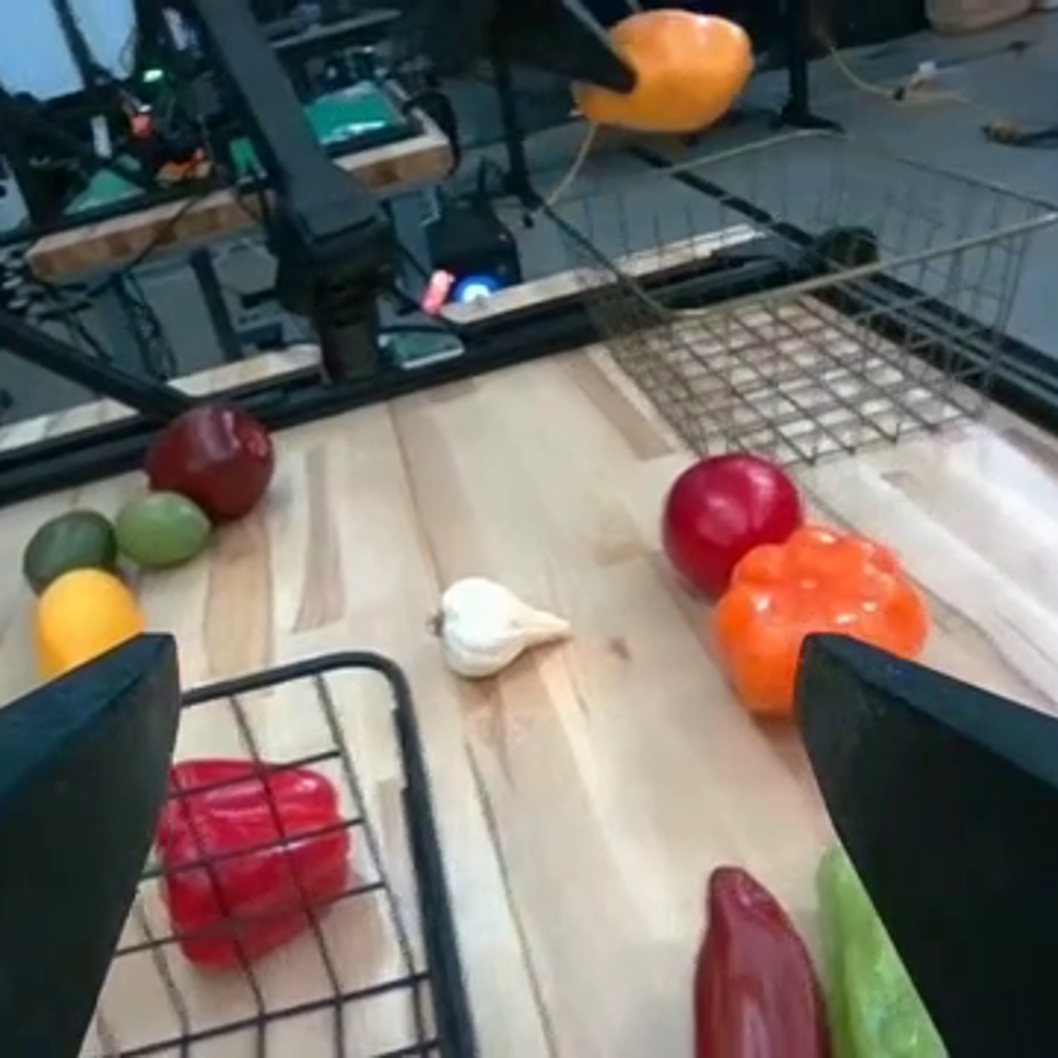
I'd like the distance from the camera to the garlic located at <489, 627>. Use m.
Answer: Somewhere near 0.445 meters.
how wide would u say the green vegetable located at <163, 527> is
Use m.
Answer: Probably around 0.054 meters.
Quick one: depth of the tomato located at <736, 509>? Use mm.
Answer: I'd estimate 445 millimeters.
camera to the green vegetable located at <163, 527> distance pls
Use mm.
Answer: The green vegetable located at <163, 527> sits about 601 millimeters away.
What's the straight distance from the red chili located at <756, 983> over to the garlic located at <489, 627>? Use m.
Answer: Roughly 0.201 meters.
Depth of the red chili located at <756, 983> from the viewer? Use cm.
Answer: Around 27.4 centimeters.
